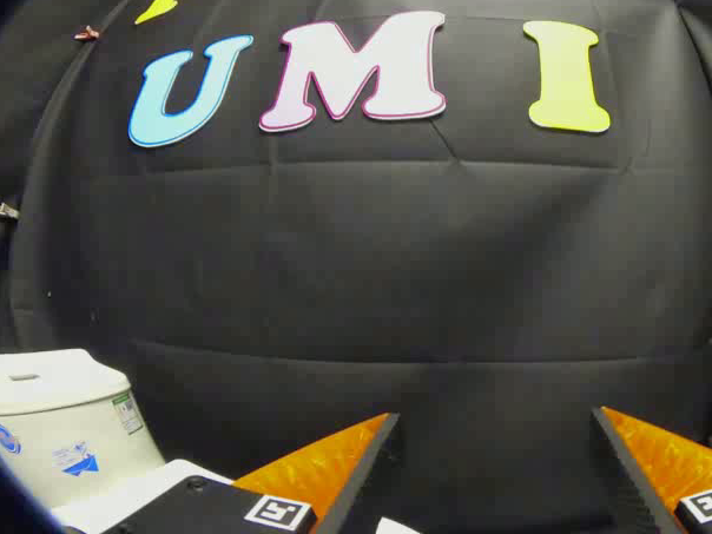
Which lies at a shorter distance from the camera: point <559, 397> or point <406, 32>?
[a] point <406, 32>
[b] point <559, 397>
[b] point <559, 397>
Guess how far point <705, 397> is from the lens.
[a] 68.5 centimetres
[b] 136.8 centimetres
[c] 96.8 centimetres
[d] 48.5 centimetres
[d] 48.5 centimetres
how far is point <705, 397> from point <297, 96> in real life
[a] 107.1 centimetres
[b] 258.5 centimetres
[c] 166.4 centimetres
[a] 107.1 centimetres
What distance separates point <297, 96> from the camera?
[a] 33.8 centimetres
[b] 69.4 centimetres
[b] 69.4 centimetres
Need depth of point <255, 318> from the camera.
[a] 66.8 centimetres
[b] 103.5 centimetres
[a] 66.8 centimetres
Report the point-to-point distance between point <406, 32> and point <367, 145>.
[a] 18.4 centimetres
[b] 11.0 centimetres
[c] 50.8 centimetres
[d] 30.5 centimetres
[d] 30.5 centimetres
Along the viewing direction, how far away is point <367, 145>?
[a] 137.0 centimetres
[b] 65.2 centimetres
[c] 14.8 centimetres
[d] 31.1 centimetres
[b] 65.2 centimetres
